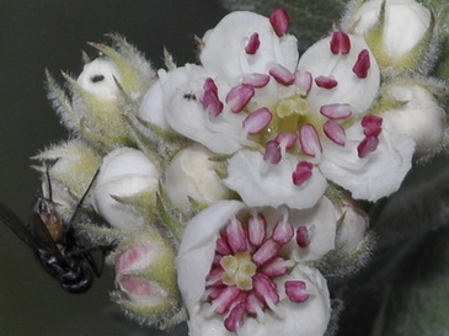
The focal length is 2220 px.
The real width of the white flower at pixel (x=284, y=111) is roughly 1.4 centimetres.
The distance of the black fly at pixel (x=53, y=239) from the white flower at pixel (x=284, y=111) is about 2.0 centimetres.
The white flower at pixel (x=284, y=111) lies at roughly 12.0 centimetres from the camera.
